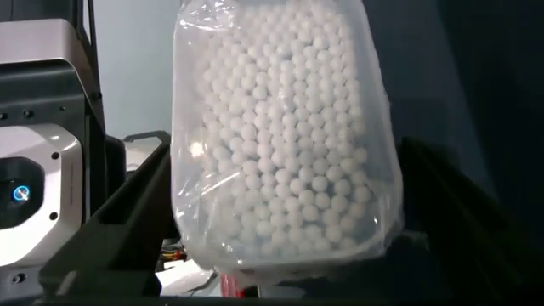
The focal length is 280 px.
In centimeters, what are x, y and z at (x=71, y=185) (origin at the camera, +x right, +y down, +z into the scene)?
(-19.9, 3.2, 27.6)

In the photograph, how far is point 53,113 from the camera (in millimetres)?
303

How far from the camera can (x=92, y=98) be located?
32.2 cm

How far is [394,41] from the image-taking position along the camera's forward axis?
16.8cm

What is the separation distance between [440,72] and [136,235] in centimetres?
17.4

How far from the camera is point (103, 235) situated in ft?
0.242

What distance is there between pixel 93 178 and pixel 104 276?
0.278 m

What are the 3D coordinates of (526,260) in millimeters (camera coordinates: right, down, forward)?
(60, 25, 66)

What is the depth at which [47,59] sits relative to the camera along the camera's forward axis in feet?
0.961

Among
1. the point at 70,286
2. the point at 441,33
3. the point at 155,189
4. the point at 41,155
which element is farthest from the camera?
the point at 41,155

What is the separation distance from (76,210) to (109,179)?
7.2cm

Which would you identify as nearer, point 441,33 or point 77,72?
point 441,33

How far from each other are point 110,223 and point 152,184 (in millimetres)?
16

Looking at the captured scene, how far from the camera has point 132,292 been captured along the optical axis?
0.201 feet

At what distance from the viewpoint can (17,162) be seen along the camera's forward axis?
271 millimetres

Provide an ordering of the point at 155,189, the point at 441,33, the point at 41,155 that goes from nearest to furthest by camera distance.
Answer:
the point at 155,189, the point at 441,33, the point at 41,155

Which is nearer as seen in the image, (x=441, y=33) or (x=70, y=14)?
(x=441, y=33)

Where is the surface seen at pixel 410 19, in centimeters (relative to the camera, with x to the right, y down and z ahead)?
(8.3, -8.1, 16.9)

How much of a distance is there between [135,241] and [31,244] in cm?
26.1

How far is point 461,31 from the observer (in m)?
0.166

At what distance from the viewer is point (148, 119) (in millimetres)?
1075

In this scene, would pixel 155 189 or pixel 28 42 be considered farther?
pixel 28 42
